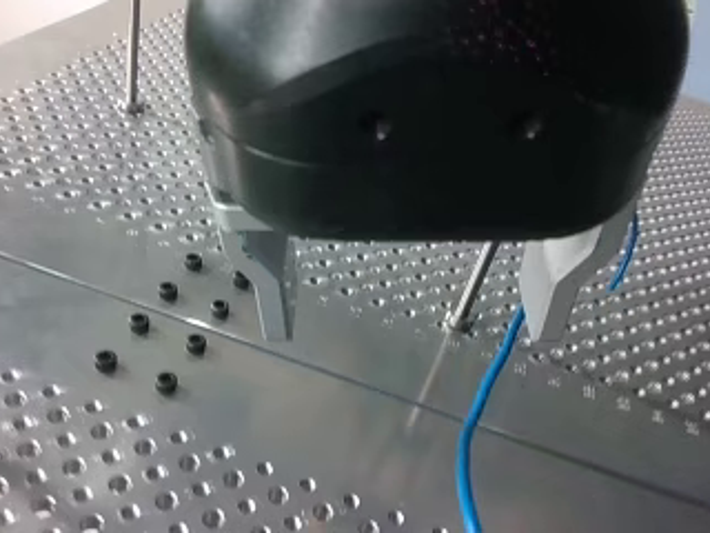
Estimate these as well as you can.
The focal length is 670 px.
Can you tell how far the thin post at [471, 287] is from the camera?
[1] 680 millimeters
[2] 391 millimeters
[2] 391 millimeters
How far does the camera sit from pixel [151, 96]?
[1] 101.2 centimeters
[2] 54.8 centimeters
[2] 54.8 centimeters
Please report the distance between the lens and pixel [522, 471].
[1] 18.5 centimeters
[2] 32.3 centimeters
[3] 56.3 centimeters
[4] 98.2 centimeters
[2] 32.3 centimeters
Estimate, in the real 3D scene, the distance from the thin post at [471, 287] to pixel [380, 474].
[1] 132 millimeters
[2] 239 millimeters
[1] 132 millimeters
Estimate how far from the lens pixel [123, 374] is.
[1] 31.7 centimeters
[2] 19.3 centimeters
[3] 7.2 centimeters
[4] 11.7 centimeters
[1] 31.7 centimeters
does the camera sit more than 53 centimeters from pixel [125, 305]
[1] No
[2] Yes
[1] No
